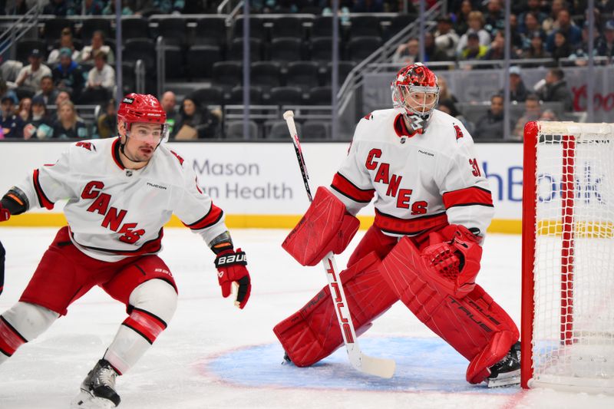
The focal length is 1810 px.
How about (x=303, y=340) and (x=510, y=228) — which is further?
(x=510, y=228)

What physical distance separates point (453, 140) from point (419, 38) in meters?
10.5

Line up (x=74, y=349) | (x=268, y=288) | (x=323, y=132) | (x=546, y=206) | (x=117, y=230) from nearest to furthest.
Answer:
(x=117, y=230) < (x=74, y=349) < (x=268, y=288) < (x=546, y=206) < (x=323, y=132)

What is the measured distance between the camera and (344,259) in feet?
40.9

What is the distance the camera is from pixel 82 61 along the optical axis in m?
18.1

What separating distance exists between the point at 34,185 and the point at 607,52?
10575 mm

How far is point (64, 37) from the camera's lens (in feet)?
62.5

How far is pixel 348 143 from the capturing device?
15547 millimetres

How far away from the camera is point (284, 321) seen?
711cm

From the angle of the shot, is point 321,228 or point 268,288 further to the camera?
point 268,288

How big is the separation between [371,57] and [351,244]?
505 cm

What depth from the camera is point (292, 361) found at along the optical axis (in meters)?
6.92

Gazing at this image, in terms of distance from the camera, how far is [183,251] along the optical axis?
1310 cm

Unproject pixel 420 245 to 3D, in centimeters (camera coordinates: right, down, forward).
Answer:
(42, 15, 662)

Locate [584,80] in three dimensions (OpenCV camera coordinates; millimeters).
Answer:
(2432, -1090, 15844)

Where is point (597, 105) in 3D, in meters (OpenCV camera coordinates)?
(2.52, -0.86, 15.66)

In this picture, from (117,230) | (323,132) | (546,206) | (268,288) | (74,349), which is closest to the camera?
(117,230)

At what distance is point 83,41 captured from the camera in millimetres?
19328

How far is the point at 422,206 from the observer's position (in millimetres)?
6504

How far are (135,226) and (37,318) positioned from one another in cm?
45

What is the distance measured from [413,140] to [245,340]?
1.73 meters

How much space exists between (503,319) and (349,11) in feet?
50.4
